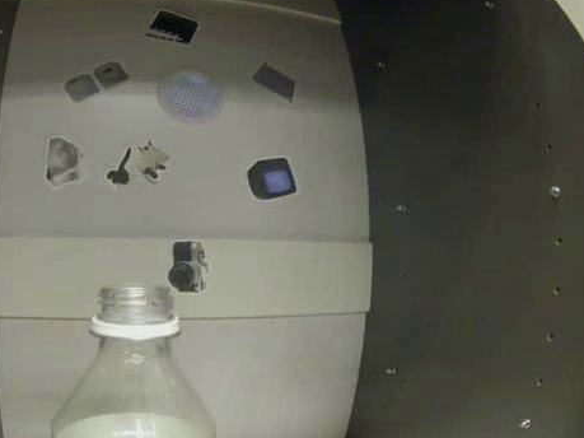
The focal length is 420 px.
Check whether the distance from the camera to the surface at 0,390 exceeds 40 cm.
No
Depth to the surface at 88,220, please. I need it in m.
I'd say 0.31 m.
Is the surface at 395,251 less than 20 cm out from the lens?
No
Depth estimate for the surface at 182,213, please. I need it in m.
Its depth is about 0.35 m.
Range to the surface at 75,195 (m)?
Its depth is about 0.31 m.
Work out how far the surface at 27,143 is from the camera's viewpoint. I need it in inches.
Depth: 12 in.
